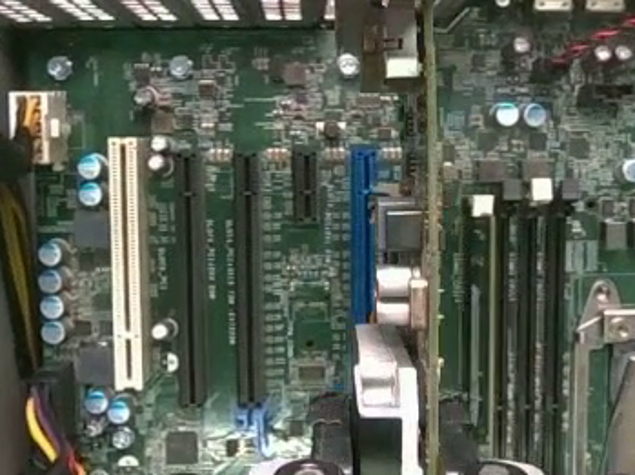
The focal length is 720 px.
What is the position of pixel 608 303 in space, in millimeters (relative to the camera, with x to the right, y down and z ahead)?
(107, 24, 260)

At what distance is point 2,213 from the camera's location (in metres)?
0.23

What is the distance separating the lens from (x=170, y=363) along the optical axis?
260mm

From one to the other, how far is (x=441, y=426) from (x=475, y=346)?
0.12 m

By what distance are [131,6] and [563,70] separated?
14.1 centimetres

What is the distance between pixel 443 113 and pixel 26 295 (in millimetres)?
158

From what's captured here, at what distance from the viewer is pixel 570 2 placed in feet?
0.77

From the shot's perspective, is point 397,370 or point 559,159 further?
point 559,159

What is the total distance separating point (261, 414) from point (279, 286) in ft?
0.15

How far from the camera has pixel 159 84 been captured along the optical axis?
0.25 m

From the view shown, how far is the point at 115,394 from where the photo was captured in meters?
0.26

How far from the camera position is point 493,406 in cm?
26.1

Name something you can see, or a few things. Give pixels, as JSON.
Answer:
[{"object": "gpu", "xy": [432, 215]}]

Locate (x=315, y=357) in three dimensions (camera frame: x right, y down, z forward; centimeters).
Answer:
(0.0, 4.3, 26.1)

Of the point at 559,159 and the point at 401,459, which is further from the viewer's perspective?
the point at 559,159

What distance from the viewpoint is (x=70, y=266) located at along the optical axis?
256 millimetres

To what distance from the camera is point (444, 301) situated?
0.852 feet
